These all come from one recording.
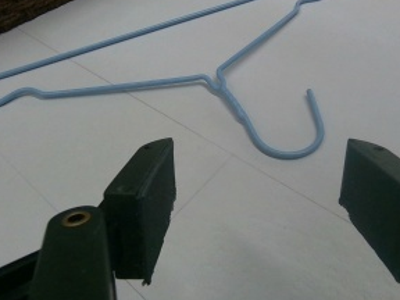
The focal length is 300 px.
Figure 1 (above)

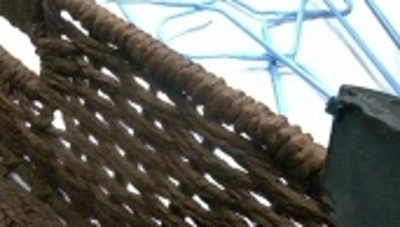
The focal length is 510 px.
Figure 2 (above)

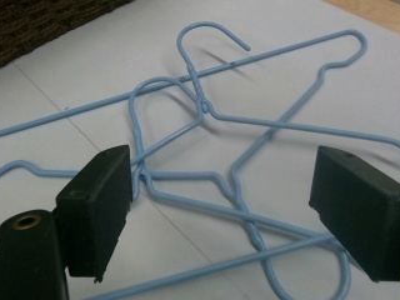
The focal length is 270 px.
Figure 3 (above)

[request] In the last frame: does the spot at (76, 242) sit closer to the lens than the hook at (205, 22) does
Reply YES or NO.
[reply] YES
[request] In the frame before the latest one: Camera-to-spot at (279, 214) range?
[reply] It's roughly 15.2 cm from the lens.
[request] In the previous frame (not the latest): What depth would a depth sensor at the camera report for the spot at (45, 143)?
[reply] Roughly 21.9 cm.
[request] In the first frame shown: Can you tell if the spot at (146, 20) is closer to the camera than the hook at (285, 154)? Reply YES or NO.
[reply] NO
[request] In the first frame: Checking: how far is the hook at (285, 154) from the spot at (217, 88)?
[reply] Just about 8.0 cm.
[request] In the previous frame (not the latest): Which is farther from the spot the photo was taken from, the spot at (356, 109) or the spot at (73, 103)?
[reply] The spot at (73, 103) is the farther one.
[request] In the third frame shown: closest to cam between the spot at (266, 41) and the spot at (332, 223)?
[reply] Going with the spot at (332, 223).
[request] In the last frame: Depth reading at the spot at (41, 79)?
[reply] Roughly 24.5 cm from the viewpoint.
